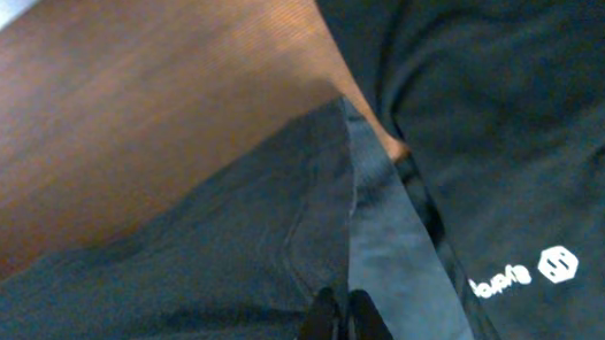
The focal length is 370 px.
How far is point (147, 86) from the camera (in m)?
0.32
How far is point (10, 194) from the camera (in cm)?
37.5
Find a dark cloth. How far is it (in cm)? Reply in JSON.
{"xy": [533, 68], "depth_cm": 23.9}
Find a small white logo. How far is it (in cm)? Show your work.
Location: (558, 260)
Endpoints: (542, 251), (573, 277)
Apparent span = sqrt((573 - 542)^2 + (277 - 251)^2) = 40 px
Real span ≈ 2.7 cm
Depth = focal length * real span / apparent span = 370 * 2.7 / 40 = 25.0 cm
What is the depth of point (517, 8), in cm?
23.7
